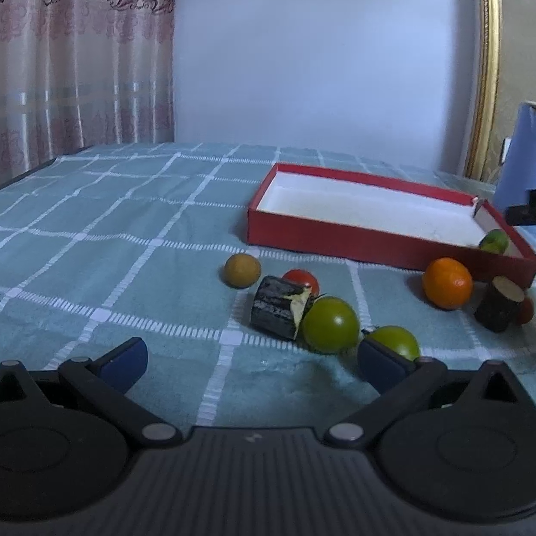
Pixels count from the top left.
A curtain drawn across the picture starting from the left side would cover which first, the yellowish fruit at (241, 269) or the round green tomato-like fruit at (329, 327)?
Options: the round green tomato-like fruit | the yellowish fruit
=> the yellowish fruit
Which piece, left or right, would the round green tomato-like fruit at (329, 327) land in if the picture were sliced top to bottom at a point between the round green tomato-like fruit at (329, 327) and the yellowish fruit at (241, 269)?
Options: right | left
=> right
